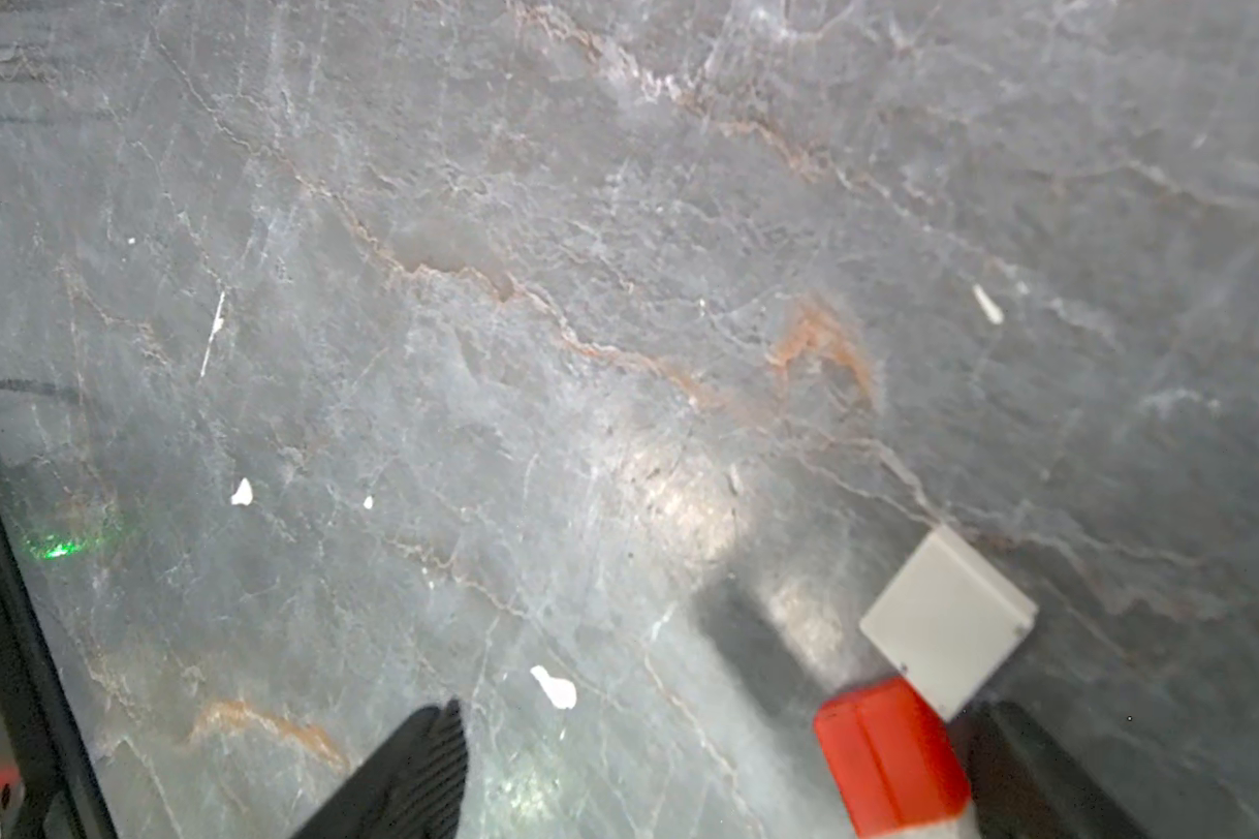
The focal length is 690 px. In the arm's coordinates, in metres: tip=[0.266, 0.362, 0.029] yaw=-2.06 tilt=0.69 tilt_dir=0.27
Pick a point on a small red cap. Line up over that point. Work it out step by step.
Small red cap: pixel (890, 757)
Where the gripper would land: (785, 680)
Error right in the picture ~ 0.020 m
Error up in the picture ~ -0.003 m
Picture right, in the arm's axes = (cos(yaw), sin(yaw)) = (cos(-2.06), sin(-2.06)) = (-0.470, -0.883)
Picture up, in the arm's axes = (-sin(yaw), cos(yaw)) = (0.883, -0.470)
Move = error right * picture right + error up * picture up = 0.020 * (-0.470, -0.883) + (-0.003) * (0.883, -0.470) = (-0.012, -0.016) m
Target = tip + move = (0.266, 0.362) + (-0.012, -0.016) = (0.254, 0.346) m
Length of the move = sqrt((-0.012)**2 + (-0.016)**2) = 0.02000 m
Already lined up (within 0.02 m)? 0.02000 >= 0.02, so no
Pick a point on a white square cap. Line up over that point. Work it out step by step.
White square cap: pixel (946, 622)
Where the gripper would land: (785, 680)
Error right in the picture ~ 0.026 m
Error up in the picture ~ 0.014 m
Picture right, in the arm's axes = (cos(yaw), sin(yaw)) = (cos(-2.06), sin(-2.06)) = (-0.470, -0.883)
Picture up, in the arm's axes = (-sin(yaw), cos(yaw)) = (0.883, -0.470)
Move = error right * picture right + error up * picture up = 0.026 * (-0.470, -0.883) + 0.014 * (0.883, -0.470) = (0.000, -0.030) m
Target = tip + move = (0.266, 0.362) + (0.000, -0.030) = (0.266, 0.332) m
Length of the move = sqrt(0.000**2 + (-0.030)**2) = 0.030 m
Already lined up (within 0.02 m)? 0.030 >= 0.02, so no
